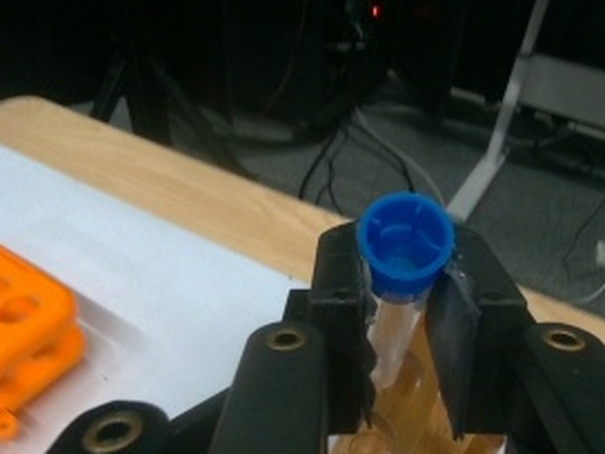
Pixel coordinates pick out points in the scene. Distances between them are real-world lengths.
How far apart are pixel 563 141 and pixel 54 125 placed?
5.835 feet

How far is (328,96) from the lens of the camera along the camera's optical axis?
167.3 centimetres

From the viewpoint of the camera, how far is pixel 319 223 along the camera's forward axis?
0.398 m

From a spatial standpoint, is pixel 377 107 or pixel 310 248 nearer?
pixel 310 248

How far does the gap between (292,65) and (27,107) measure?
102.4 centimetres

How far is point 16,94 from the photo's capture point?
1282mm

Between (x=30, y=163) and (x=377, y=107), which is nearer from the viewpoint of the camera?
(x=30, y=163)

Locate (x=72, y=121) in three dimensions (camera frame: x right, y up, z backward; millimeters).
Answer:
(-229, 106, -511)

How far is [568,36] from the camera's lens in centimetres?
151.0

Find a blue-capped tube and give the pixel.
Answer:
[405, 245]

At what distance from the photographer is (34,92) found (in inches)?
52.13

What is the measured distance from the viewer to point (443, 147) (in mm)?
1695

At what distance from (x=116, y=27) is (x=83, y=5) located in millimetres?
92

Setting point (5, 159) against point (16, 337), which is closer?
point (16, 337)

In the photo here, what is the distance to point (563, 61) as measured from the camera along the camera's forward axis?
1.320m

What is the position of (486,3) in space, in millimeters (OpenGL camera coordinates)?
(682, 831, -1750)

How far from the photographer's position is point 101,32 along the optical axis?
4.719 ft

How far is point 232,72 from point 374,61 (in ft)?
2.156
